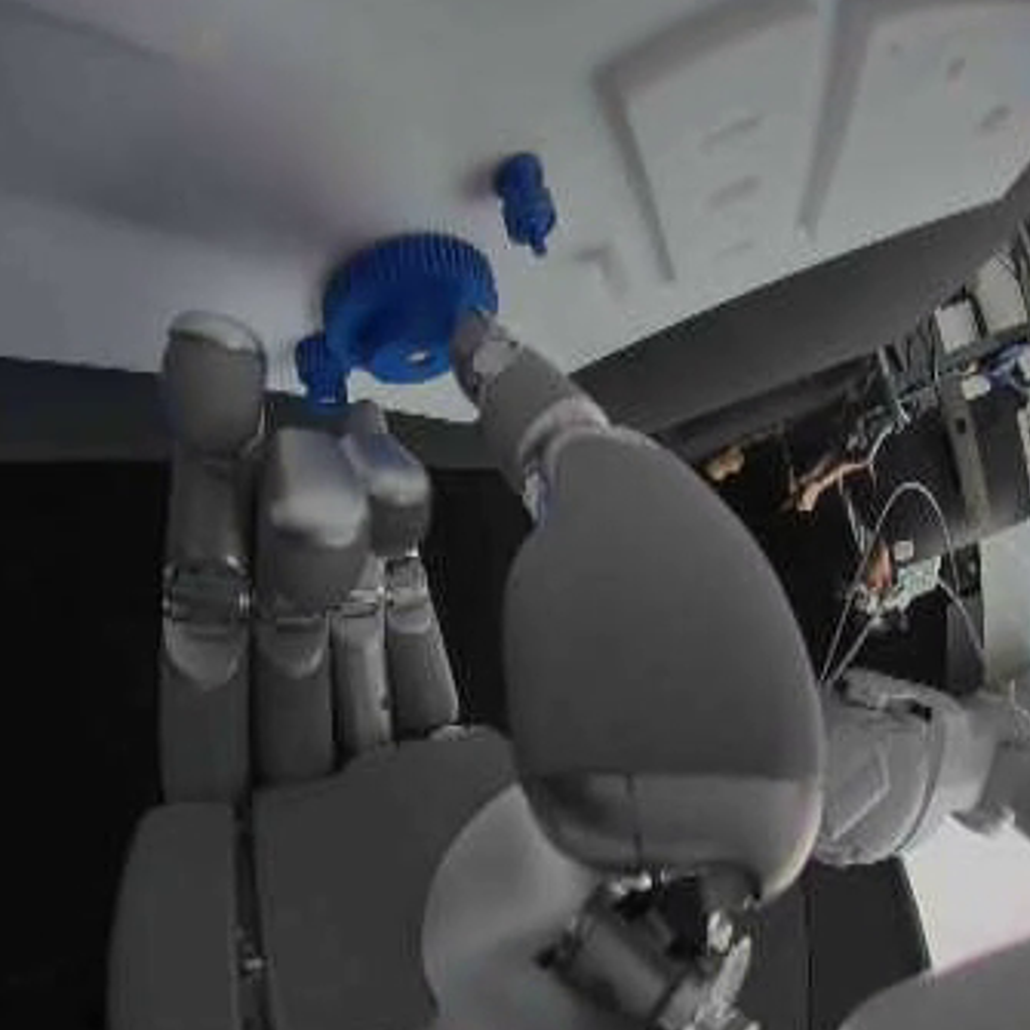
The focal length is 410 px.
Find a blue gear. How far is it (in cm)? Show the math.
Position in the image: (395, 312)
Edge pixels: (410, 235), (410, 382)
Size in the image = 382 - 235 = 147 px
Physical size ≈ 4.4 cm
Depth = focal length * physical size / size in the image = 410 * 4.4 / 147 = 12.3 cm
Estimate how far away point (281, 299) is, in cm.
11.8
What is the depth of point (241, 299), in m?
0.11
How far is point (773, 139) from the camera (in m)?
0.08
